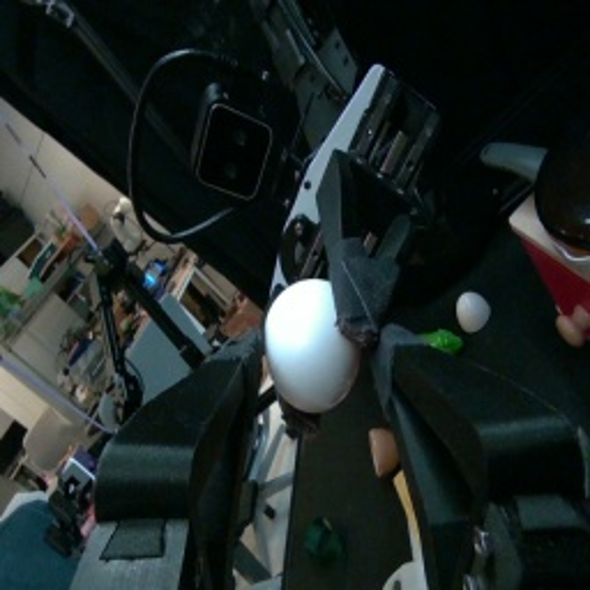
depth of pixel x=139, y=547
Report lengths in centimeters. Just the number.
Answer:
6.7
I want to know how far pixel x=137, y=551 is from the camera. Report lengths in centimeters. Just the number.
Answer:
6.7
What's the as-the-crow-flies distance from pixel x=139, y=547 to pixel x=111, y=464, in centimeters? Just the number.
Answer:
1.3
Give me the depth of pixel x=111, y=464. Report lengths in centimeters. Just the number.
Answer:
7.1
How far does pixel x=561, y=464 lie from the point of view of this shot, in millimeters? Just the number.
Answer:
70
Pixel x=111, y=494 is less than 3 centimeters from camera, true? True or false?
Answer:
False
